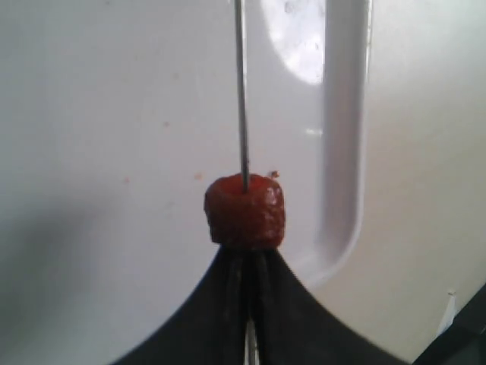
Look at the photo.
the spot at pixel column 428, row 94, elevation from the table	0.0 cm.
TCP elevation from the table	3.8 cm.
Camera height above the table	12.2 cm.
